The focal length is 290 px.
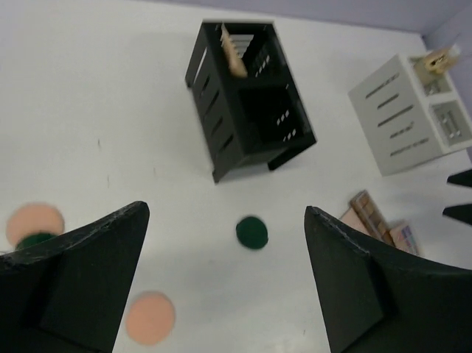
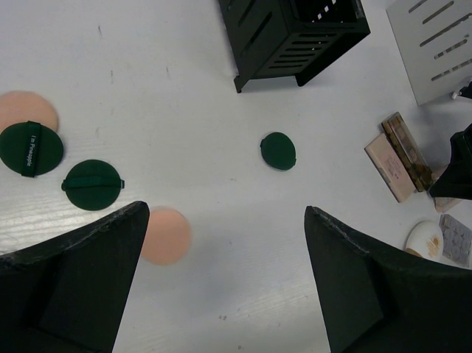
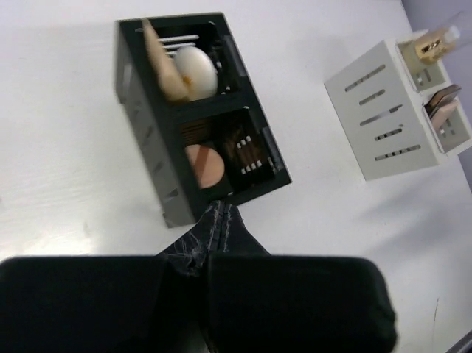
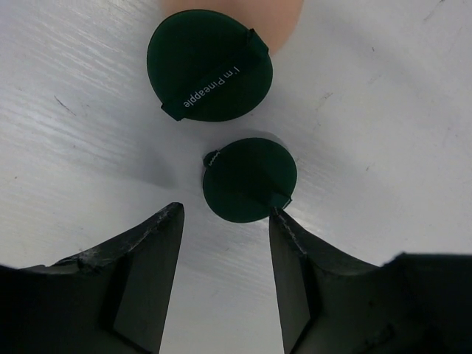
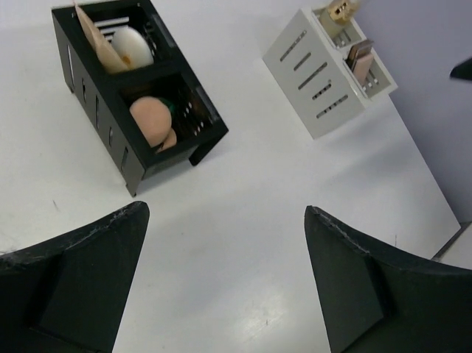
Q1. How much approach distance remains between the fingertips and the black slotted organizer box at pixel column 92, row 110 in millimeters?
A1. 196mm

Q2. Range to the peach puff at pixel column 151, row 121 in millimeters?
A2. 329mm

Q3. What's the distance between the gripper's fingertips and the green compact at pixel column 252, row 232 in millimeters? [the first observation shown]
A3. 303mm

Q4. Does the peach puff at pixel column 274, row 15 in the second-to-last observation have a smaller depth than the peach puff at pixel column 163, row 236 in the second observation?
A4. yes

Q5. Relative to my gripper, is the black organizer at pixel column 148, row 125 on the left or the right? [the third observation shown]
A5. left

